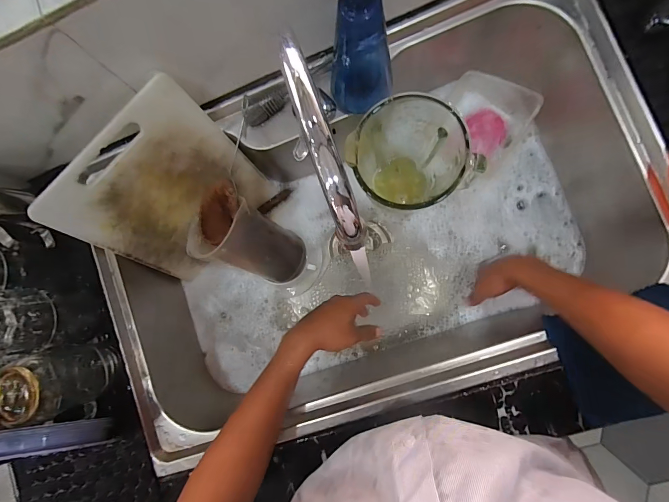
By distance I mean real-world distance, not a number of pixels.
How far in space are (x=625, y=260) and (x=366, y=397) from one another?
42.9 centimetres

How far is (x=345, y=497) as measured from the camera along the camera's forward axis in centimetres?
34.3

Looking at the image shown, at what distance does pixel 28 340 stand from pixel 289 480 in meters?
0.386

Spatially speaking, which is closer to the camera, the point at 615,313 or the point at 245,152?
the point at 615,313

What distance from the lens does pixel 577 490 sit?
0.275 meters

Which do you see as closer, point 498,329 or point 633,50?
point 633,50

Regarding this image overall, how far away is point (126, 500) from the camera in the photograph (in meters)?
0.492

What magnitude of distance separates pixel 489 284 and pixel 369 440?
303 millimetres

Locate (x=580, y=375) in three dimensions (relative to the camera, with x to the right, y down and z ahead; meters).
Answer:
(0.295, 0.150, 0.439)

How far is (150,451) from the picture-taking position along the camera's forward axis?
1.584 ft

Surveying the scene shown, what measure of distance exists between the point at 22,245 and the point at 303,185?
1.474ft

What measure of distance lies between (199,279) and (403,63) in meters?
0.521

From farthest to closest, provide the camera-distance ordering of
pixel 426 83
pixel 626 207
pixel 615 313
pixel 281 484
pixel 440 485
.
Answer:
pixel 426 83 → pixel 626 207 → pixel 281 484 → pixel 615 313 → pixel 440 485

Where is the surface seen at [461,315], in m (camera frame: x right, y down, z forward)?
(0.218, 0.113, 0.623)

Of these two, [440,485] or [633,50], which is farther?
[633,50]

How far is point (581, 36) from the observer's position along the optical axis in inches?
19.35

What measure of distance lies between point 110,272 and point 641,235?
762 mm

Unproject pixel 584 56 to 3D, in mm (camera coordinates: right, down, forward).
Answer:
(330, -258, 497)

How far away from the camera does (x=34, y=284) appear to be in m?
0.487

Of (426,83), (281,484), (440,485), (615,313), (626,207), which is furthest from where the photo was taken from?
(426,83)

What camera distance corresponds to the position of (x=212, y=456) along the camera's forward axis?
1.238 ft

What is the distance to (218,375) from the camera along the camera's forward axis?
654mm

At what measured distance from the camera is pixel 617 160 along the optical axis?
0.501 m
